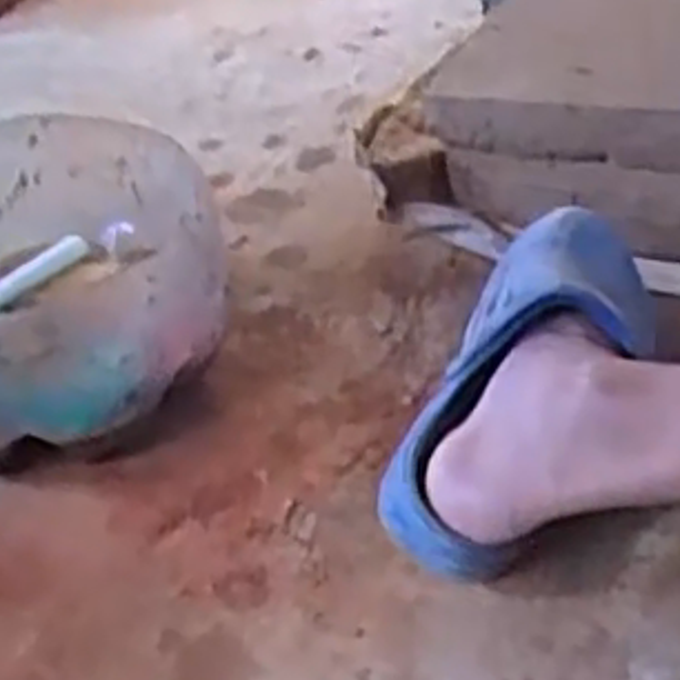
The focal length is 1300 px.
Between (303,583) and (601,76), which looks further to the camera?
(601,76)

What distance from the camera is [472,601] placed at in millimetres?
656

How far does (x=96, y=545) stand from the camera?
0.72m

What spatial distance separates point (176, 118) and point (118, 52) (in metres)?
0.16

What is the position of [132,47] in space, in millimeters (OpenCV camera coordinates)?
(-198, -279, 1282)

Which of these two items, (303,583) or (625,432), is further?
(303,583)

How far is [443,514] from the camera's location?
63.9cm

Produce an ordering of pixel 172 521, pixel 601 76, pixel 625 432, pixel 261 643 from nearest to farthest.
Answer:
pixel 625 432, pixel 261 643, pixel 172 521, pixel 601 76

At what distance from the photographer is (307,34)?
4.190 feet

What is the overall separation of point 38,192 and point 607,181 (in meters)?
0.38

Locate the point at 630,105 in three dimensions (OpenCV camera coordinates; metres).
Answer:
(0.189, -0.152, 0.842)

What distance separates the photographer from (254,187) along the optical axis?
1054mm

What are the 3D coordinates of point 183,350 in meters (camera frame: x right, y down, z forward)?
(-0.089, 0.006, 0.753)

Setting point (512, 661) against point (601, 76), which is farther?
point (601, 76)

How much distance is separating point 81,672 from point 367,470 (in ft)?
0.64

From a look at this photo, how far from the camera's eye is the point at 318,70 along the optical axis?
1213 mm

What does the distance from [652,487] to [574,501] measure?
0.04 metres

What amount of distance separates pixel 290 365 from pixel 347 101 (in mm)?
409

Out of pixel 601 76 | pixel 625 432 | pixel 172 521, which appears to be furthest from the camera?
pixel 601 76

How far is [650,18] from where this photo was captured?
93.4 cm

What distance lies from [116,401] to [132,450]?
4.6 centimetres

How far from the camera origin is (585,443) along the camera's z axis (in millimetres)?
593

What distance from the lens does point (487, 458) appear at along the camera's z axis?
619mm
